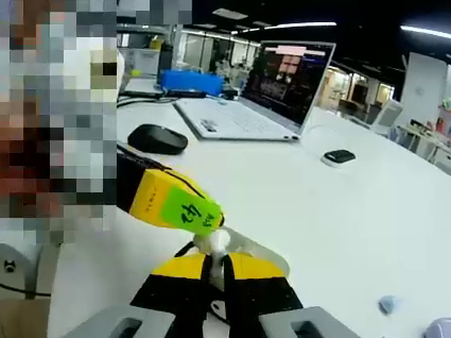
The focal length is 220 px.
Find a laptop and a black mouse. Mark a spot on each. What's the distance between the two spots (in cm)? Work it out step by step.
Laptop: pixel (270, 112), depth ≈ 62.5 cm
Black mouse: pixel (150, 138), depth ≈ 33.8 cm
Offset in the image plane ≈ 26.6 cm
Depth offset = 62.5 − 33.8 = 28.7 cm
Straight-line distance = √(offset in the image plane² + depth offset²) = √(26.6² + 28.7²) = 39.1 cm
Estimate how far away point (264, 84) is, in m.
0.676
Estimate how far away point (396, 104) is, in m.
1.743
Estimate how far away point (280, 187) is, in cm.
30.9
